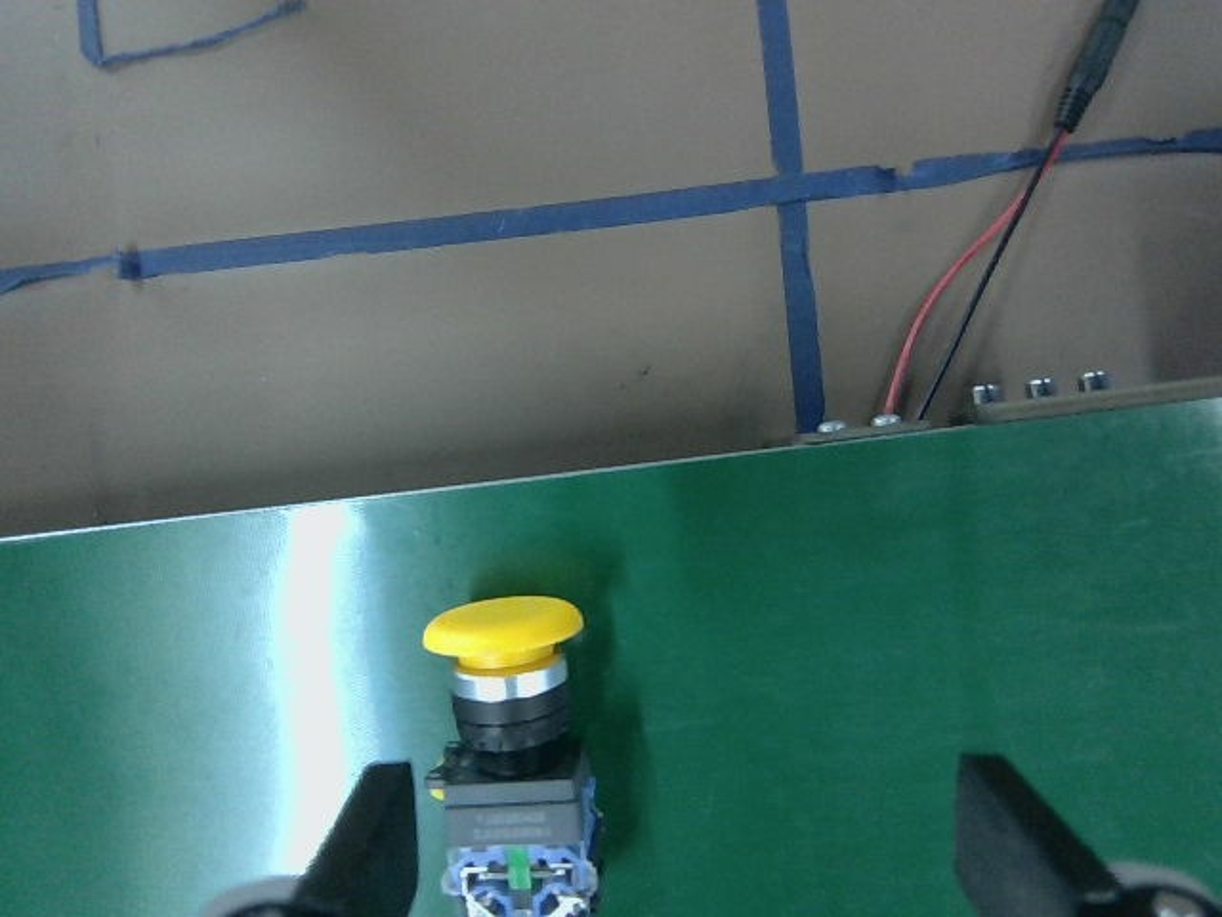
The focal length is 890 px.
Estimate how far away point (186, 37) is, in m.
0.318
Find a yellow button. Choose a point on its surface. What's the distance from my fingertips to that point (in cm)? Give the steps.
Where the fingertips would meet: at (680, 778), depth ≈ 16.0 cm
Yellow button: at (516, 631), depth ≈ 22.3 cm
Ahead = object depth − fingertip depth = 22.3 − 16.0 = 6.3 cm
Right of the fingertips ≈ -3.6 cm
Down from the fingertips ≈ -1.4 cm
Distance = √(ahead² + right² + down²) = √(6.3² + (-3.6)² + (-1.4)²) = 7.4 cm
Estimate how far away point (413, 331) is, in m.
0.312
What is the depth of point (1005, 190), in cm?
29.7
